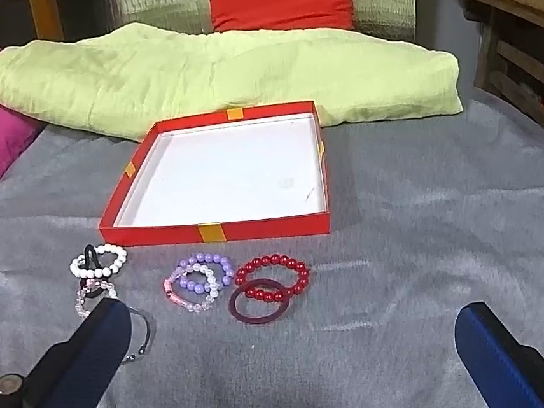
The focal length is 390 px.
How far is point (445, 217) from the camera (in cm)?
42.5
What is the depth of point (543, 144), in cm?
54.7
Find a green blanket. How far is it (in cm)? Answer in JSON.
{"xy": [137, 76], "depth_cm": 65.3}
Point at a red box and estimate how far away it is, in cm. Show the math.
Position in the image: (232, 167)
Edge pixels: (117, 184), (325, 166)
Span in the image = √((325 - 117)² + (184 - 166)²) = 209 px
True span ≈ 28.0 cm
Distance = focal length · true span / span in the image = 390 · 28.0 / 209 = 52.2 cm
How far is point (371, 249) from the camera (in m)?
0.390
